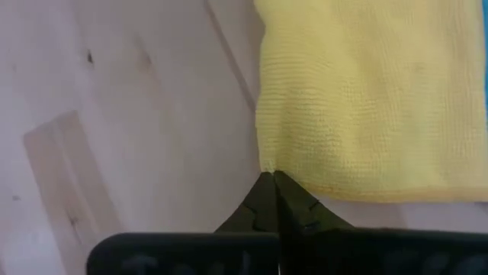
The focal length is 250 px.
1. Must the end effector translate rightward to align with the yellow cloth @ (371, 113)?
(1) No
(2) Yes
2
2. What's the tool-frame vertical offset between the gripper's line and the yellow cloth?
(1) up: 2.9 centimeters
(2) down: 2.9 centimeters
1
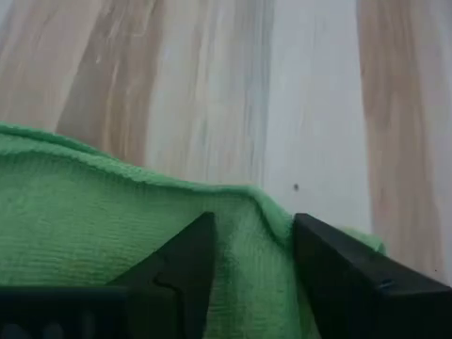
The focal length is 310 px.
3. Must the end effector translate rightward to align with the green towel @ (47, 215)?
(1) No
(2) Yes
1
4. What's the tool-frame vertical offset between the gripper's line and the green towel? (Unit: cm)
Up: 0.3 centimeters.
